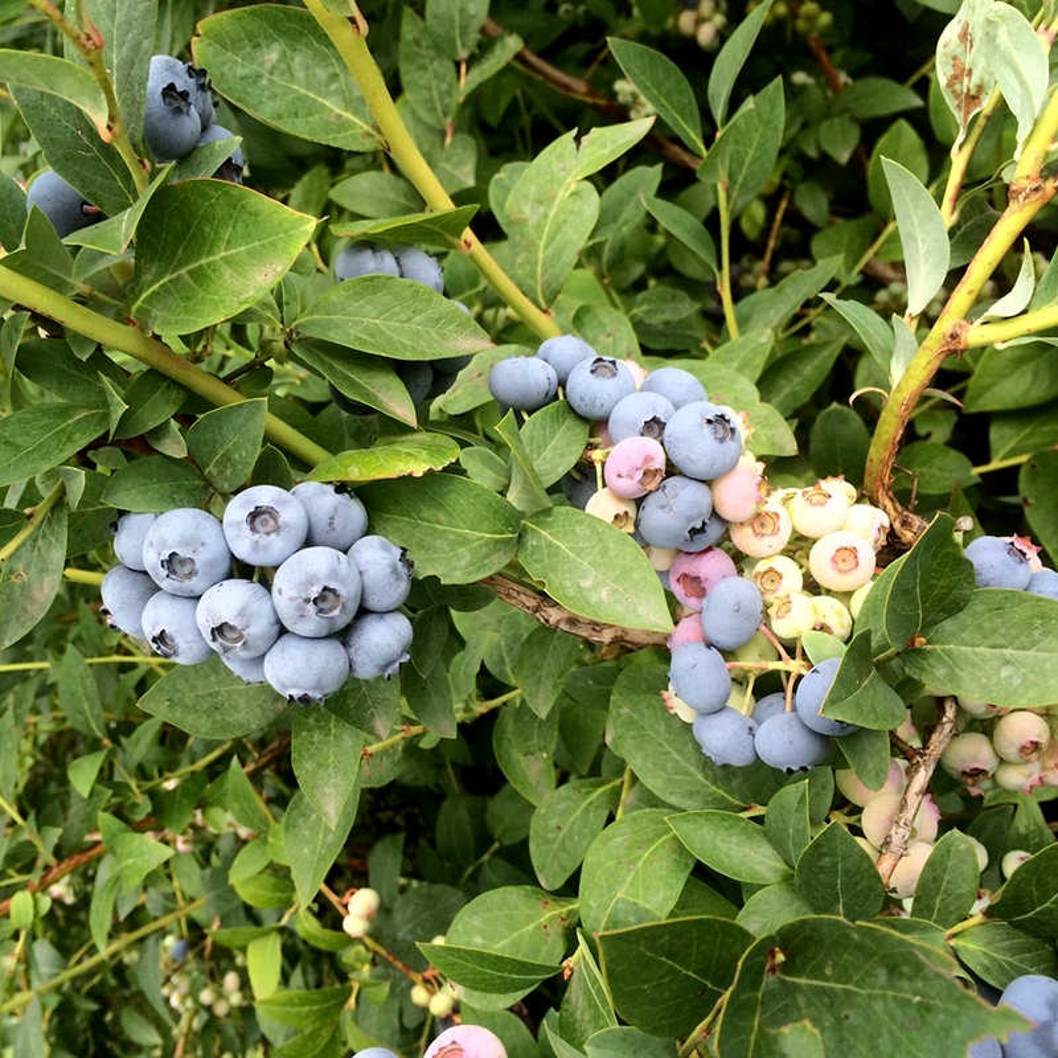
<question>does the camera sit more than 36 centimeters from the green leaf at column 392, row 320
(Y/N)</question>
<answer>N</answer>
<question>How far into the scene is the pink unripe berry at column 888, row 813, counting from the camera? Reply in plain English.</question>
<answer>The estimated depth of the pink unripe berry at column 888, row 813 from the camera is 27.9 centimeters.</answer>
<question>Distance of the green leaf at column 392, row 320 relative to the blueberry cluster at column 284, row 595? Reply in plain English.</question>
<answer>The distance from the blueberry cluster at column 284, row 595 to the green leaf at column 392, row 320 is 6.2 centimeters.</answer>
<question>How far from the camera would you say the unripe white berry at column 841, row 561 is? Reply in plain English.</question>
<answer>The unripe white berry at column 841, row 561 has a depth from the camera of 28.7 centimeters.</answer>
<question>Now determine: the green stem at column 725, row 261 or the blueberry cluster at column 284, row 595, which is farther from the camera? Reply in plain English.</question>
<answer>Of the green stem at column 725, row 261 and the blueberry cluster at column 284, row 595, the more distant from the viewpoint is the green stem.</answer>
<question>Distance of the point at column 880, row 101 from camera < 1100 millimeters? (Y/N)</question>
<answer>Y</answer>
